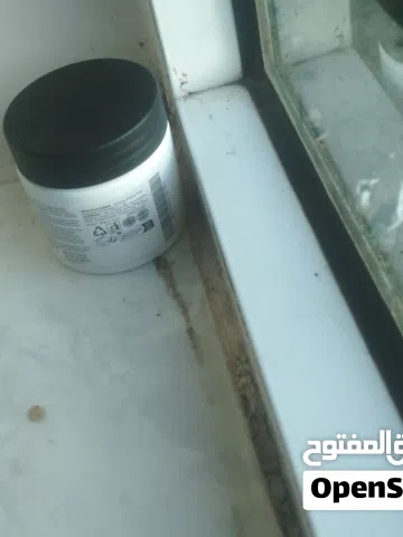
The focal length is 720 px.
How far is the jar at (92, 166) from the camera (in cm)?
30.5
